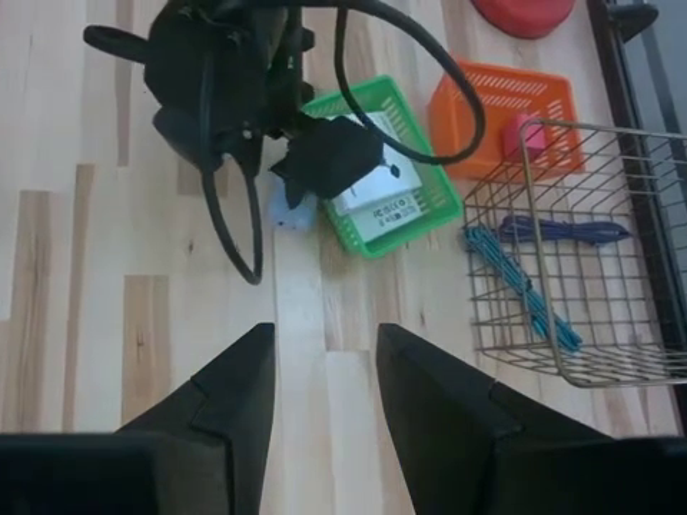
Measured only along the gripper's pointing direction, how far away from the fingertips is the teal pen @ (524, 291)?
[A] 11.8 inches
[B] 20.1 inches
A
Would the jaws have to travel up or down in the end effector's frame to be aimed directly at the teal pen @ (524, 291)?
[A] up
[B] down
B
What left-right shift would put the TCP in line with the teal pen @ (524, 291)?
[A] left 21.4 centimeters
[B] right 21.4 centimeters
B
